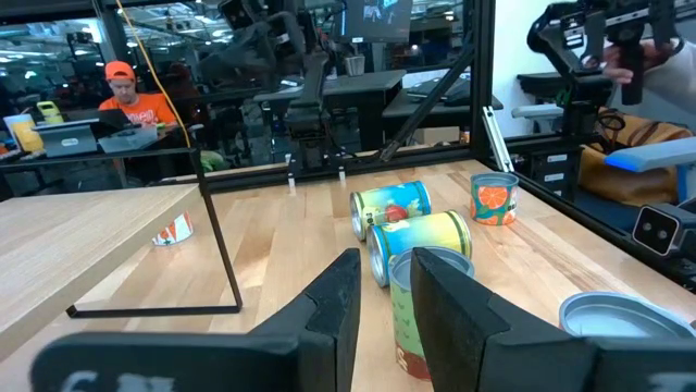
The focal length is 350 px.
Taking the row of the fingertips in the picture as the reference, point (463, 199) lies above it.
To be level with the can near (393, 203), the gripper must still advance 34.2 centimetres.
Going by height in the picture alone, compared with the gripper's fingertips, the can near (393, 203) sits higher.
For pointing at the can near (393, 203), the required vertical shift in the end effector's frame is down.
